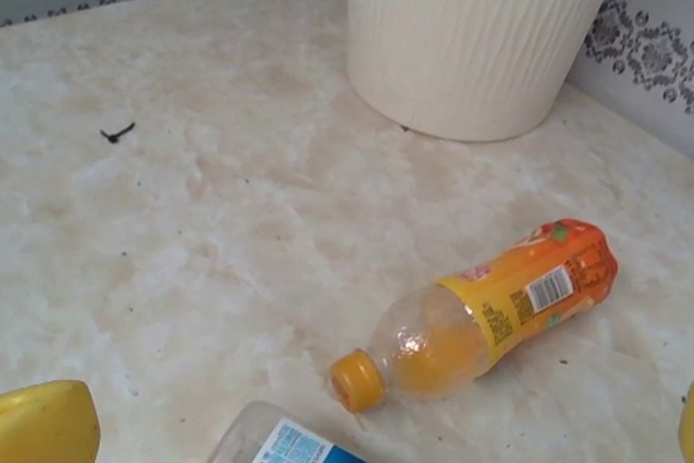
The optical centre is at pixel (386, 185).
Express the location of the label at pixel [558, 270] relative to the camera as a 3D vector in cm, with the axes being x right, y down, z forward.
(10.9, 5.4, 37.5)
Give three numbers, x, y, z, in cm: the position of the orange-juice bottle relative to the camera, with axes x right, y down, z forward.
(3.3, 8.4, 33.6)
